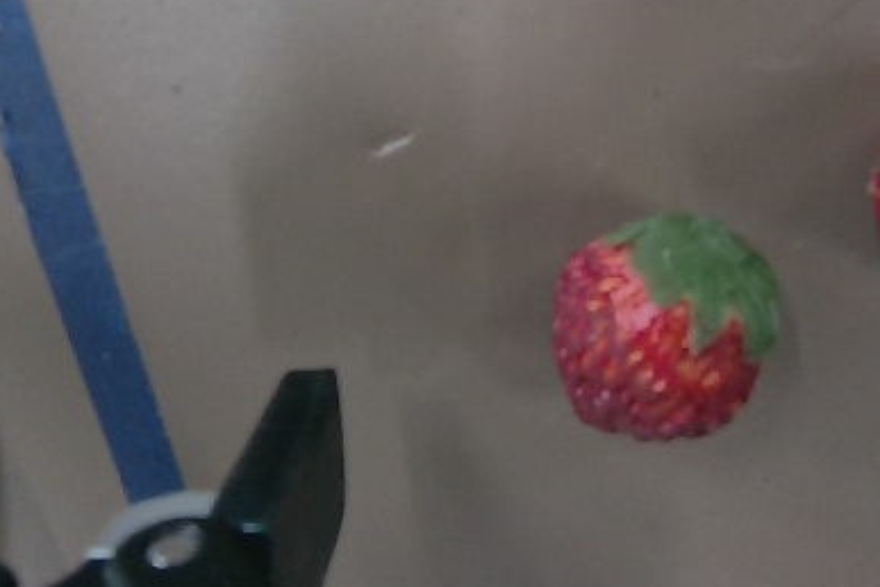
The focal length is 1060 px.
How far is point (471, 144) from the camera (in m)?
0.16
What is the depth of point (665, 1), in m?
0.16
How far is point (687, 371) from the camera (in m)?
0.14
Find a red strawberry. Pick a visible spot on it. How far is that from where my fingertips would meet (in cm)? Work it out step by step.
Where the fingertips would meet: pixel (629, 403), depth ≈ 15.9 cm
Red strawberry: pixel (667, 301), depth ≈ 14.4 cm
Ahead = object depth - fingertip depth = 14.4 - 15.9 = -1.5 cm
Right of the fingertips ≈ 0.4 cm
Down from the fingertips ≈ -1.7 cm
Total distance = sqrt(ahead^2 + right^2 + down^2) = sqrt((-1.5)^2 + 0.4^2 + (-1.7)^2) = 2.3 cm
